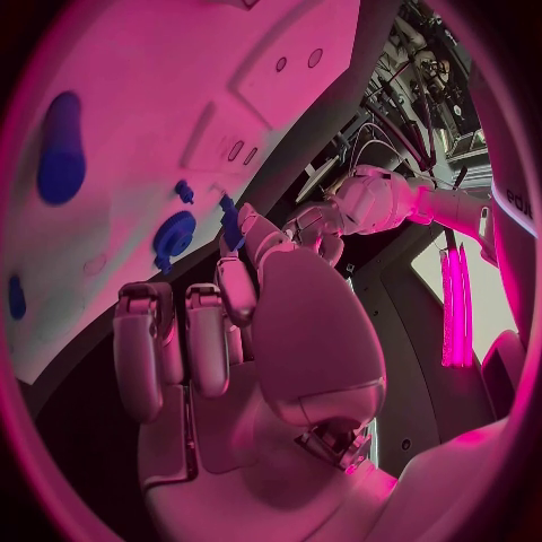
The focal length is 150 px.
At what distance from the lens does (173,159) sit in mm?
97

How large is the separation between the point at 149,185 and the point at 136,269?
0.105m

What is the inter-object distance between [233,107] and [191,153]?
47 mm

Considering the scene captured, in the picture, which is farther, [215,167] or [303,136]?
[303,136]

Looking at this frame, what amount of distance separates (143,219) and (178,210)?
0.156ft

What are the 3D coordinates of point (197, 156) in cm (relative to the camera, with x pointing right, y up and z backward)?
(-5.9, 7.9, -10.8)

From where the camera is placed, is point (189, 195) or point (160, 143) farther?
point (189, 195)

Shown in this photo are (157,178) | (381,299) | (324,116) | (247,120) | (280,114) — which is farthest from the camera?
(381,299)

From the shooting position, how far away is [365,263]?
280.4cm

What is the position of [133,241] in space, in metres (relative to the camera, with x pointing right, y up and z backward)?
(-0.133, 0.024, -0.117)

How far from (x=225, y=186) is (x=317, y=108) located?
0.213 meters

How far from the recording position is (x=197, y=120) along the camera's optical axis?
0.085m

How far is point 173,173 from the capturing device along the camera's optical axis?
0.108 meters

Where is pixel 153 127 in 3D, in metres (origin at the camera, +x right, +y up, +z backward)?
(-0.070, 0.071, -0.062)

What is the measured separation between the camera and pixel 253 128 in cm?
13.7

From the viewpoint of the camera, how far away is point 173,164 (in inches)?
3.94

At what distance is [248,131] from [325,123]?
302 millimetres

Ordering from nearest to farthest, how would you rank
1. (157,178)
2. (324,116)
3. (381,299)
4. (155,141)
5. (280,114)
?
(155,141)
(157,178)
(280,114)
(324,116)
(381,299)

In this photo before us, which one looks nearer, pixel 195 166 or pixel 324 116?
pixel 195 166

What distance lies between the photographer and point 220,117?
0.095 metres

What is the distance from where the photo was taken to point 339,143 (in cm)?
109.3

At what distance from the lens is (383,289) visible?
202.1 cm

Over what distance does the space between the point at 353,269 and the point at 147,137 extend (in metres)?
3.349
